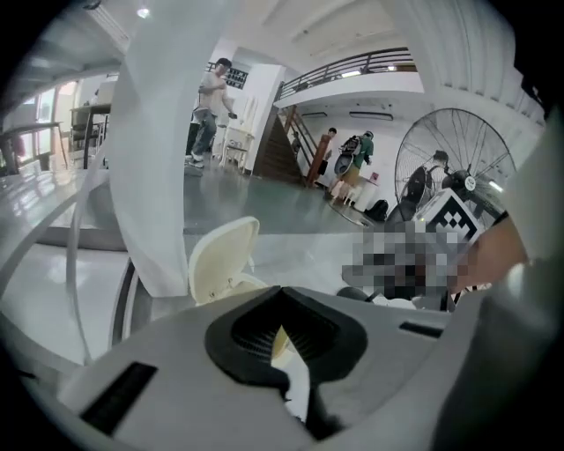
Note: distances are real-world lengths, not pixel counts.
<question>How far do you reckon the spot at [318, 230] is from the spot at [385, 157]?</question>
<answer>2.64 m</answer>
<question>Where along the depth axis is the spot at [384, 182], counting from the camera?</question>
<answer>2.33 m</answer>
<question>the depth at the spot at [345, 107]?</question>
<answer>2.41 m</answer>
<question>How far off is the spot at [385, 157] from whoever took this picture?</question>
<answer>2.21 m</answer>
